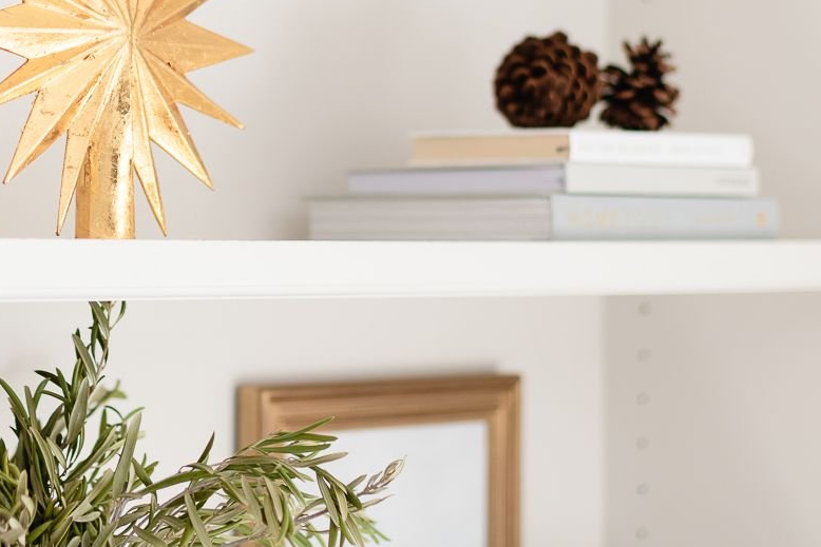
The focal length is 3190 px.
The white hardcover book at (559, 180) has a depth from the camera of 7 ft.
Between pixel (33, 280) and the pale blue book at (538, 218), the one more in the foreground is pixel (33, 280).
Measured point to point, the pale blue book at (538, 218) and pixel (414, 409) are 1 ft apart.
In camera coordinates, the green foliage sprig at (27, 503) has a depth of 6 ft.
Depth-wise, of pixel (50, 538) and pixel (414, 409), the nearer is pixel (50, 538).
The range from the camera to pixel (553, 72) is 7 ft.
